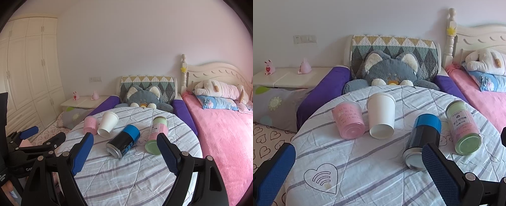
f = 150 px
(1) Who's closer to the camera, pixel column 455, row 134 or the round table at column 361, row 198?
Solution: the round table at column 361, row 198
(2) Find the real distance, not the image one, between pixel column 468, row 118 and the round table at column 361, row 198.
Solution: 273 mm
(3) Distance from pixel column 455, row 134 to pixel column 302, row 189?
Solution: 322 mm
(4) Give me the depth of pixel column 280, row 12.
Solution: 1087 mm
